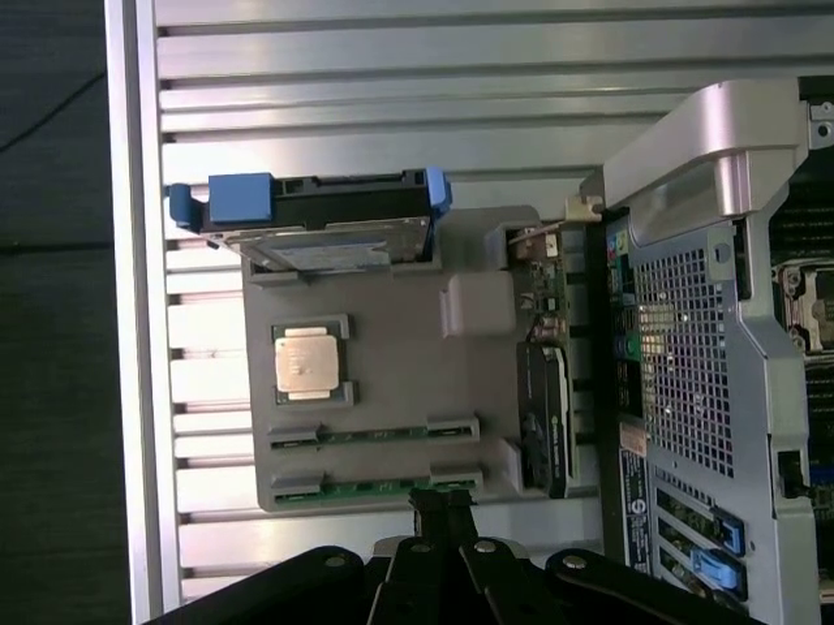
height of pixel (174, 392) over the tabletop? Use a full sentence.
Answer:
Relative to the tabletop, the height of pixel (174, 392) is 0.0 cm.
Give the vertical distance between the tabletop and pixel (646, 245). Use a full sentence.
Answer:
Pixel (646, 245) is 7.3 cm above the tabletop.
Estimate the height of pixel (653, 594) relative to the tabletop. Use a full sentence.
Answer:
Pixel (653, 594) is 28.9 cm above the tabletop.
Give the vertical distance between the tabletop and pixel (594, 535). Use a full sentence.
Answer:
Pixel (594, 535) is 0.0 cm above the tabletop.
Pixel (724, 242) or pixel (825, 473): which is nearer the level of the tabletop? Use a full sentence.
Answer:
Of pixel (724, 242) and pixel (825, 473), pixel (825, 473) is lower.
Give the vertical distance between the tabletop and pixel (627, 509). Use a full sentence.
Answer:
Pixel (627, 509) is 1.6 cm above the tabletop.
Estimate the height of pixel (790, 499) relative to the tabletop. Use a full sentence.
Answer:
Pixel (790, 499) is 16.9 cm above the tabletop.
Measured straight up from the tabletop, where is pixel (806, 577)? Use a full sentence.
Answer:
Pixel (806, 577) is 16.9 cm above the tabletop.
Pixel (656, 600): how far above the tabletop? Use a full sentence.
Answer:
Measured up from the tabletop, pixel (656, 600) is at 29.1 cm.
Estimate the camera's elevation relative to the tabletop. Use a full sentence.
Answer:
The lens's height over the tabletop is 37.9 cm.
